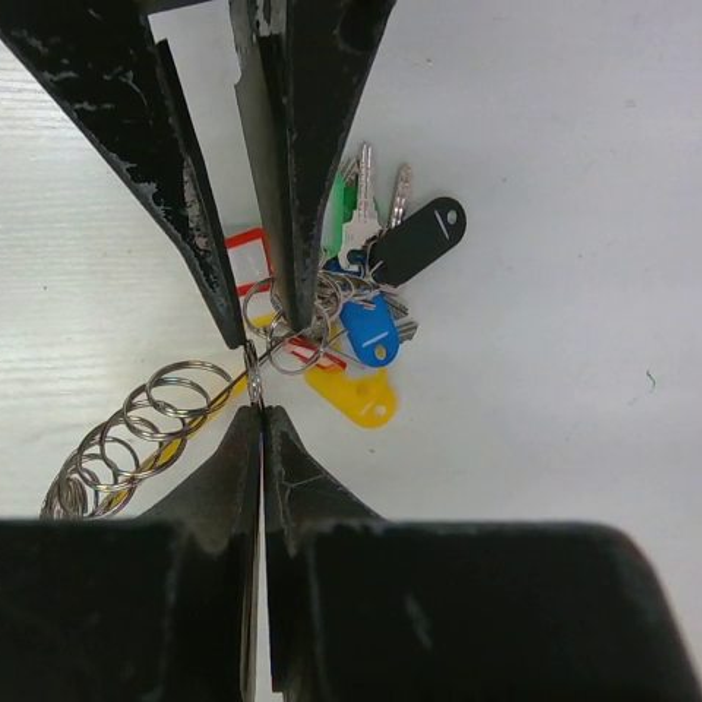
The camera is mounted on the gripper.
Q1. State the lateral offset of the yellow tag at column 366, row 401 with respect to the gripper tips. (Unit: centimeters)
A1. right 4.4

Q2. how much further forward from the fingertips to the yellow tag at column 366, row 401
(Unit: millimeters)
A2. 61

